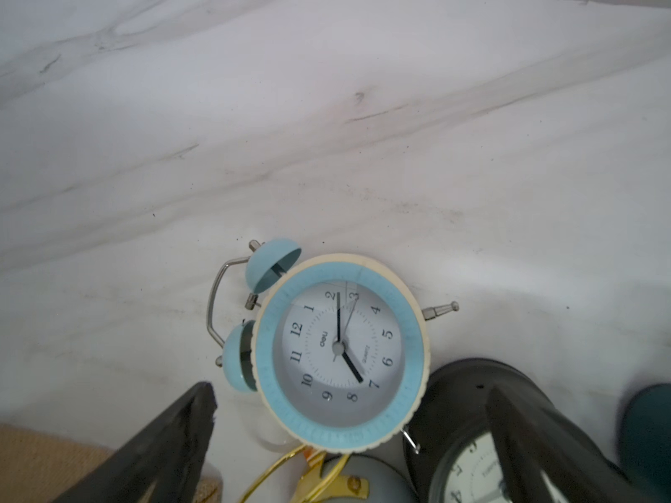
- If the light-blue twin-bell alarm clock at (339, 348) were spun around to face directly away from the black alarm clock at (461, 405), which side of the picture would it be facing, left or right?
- left
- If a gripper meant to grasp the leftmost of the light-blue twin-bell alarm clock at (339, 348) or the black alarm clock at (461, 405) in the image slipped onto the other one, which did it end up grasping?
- the black alarm clock
